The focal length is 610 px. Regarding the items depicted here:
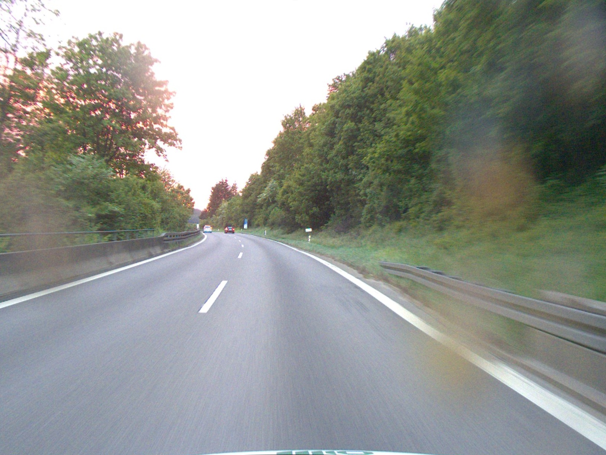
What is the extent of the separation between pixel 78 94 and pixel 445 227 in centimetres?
2689

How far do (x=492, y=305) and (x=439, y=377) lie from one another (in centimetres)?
242

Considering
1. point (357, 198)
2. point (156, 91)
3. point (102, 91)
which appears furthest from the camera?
point (357, 198)

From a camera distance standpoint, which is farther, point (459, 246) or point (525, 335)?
point (459, 246)

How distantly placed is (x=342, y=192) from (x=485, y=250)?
134 feet

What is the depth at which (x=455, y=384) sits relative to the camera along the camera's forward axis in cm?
633

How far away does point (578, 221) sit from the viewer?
19.0 m

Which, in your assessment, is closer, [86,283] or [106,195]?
[86,283]

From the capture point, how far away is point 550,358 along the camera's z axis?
22.3 feet

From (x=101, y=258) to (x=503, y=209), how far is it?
1454 centimetres

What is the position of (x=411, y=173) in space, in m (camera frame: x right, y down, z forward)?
(6.31, -3.00, 35.70)

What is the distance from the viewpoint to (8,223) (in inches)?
1164

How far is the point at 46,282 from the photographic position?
1440 cm

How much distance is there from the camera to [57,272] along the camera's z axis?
15.5 m

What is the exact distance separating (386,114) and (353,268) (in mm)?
23421

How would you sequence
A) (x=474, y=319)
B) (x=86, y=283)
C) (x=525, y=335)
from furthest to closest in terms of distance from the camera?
(x=86, y=283) → (x=474, y=319) → (x=525, y=335)

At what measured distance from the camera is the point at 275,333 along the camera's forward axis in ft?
29.7

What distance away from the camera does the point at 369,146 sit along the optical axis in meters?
51.1

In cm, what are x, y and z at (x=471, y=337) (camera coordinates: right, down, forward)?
(248, 154, 903)

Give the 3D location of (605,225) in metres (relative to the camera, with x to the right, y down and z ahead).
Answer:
(8.88, -0.04, 18.11)

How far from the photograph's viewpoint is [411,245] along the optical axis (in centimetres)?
2653

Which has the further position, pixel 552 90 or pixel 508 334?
pixel 552 90

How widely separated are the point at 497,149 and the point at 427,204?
7130 millimetres
